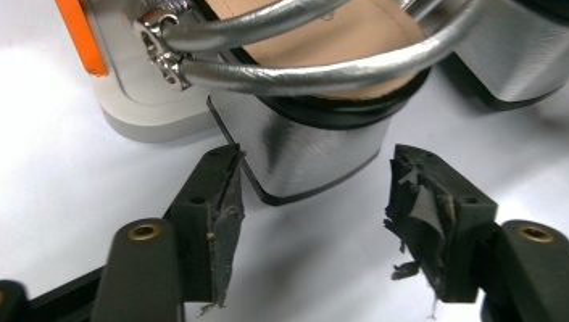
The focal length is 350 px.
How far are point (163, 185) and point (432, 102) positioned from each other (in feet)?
0.424

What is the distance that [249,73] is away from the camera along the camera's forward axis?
7.3 centimetres

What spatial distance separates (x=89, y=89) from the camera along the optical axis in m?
0.143

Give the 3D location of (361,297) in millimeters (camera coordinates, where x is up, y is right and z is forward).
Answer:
(-47, 27, 122)

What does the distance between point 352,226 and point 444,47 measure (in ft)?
0.259

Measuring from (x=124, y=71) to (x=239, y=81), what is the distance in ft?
0.279

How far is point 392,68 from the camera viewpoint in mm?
70

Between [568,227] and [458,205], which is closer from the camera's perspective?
[458,205]

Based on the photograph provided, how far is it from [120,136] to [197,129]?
30mm

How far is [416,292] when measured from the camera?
125 millimetres

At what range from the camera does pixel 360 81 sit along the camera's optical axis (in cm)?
7.0

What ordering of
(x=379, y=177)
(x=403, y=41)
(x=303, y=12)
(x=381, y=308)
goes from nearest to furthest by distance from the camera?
(x=303, y=12) → (x=403, y=41) → (x=381, y=308) → (x=379, y=177)

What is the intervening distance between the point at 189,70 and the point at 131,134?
0.205 feet

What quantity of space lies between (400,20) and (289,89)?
1.89 inches

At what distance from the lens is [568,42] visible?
12.2 cm

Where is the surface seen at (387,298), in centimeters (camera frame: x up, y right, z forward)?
(-4.8, 3.6, 12.3)

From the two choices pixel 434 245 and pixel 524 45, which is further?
pixel 524 45

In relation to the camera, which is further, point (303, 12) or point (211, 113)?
point (211, 113)

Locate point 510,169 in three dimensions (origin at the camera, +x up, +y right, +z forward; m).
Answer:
(-0.004, 0.103, 0.157)

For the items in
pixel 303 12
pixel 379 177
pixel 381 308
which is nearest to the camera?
pixel 303 12

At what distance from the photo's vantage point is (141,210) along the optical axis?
0.124m

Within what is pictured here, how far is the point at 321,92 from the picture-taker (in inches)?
2.88

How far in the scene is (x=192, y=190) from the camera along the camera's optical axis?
0.074m
